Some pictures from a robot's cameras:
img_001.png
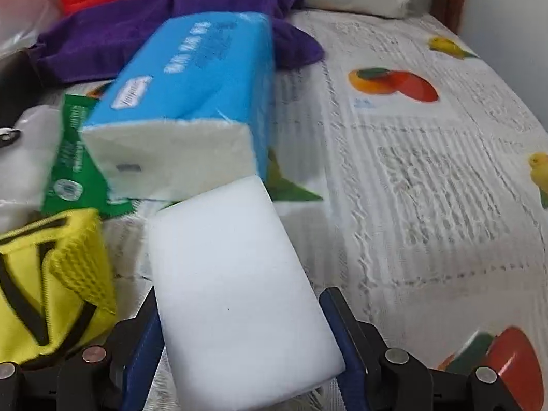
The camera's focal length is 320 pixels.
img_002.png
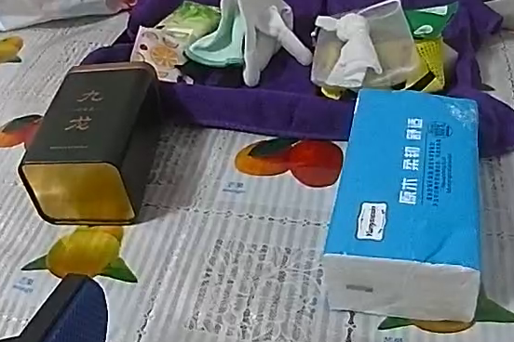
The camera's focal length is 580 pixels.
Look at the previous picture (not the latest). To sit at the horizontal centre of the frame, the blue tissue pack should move right.
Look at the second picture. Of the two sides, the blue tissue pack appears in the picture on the right.
